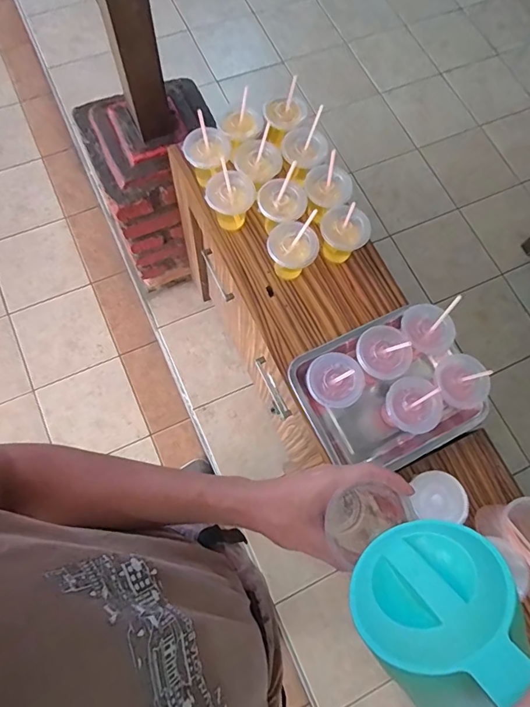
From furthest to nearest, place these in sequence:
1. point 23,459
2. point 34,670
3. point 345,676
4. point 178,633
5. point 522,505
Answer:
point 345,676 > point 522,505 > point 23,459 > point 178,633 > point 34,670

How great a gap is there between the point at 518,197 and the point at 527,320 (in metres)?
0.482

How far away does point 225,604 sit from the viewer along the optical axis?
1.294 ft

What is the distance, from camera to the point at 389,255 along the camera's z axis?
1589 mm

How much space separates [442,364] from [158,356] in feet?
3.296

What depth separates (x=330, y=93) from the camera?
1.791 meters

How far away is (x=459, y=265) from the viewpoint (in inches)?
62.65

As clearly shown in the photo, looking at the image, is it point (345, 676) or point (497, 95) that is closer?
point (345, 676)

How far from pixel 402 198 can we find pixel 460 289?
0.407 metres

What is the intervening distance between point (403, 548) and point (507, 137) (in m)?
1.892

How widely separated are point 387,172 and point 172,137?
37.15 inches

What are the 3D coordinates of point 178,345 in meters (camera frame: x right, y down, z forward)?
(-0.282, -0.026, 1.456)

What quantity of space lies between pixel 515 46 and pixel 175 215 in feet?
5.577

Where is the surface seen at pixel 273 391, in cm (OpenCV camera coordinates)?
(2.0, 8.7, 103.1)

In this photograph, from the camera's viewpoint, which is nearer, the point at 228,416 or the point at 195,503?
the point at 195,503

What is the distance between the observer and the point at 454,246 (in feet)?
5.297

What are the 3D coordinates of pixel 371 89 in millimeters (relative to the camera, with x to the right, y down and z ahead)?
(426, -1057, 1788)

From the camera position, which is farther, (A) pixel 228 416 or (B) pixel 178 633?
(A) pixel 228 416

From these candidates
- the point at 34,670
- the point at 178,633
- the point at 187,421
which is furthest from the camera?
the point at 187,421

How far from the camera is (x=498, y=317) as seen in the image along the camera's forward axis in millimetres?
1537

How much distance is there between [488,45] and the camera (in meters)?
1.857

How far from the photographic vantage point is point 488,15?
1904mm

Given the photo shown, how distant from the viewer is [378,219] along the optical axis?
5.331 feet
